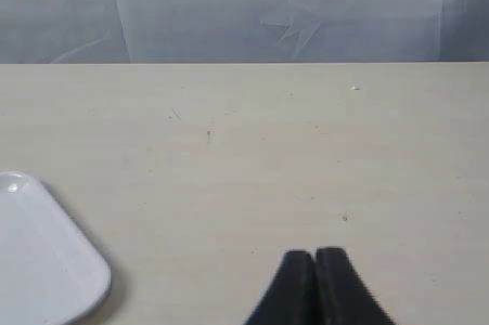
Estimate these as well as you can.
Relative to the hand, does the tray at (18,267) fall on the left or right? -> left
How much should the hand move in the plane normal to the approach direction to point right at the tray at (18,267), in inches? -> left by 7.8 inches, down by 5.3 inches
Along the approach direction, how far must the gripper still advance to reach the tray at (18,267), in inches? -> about 8.7 inches
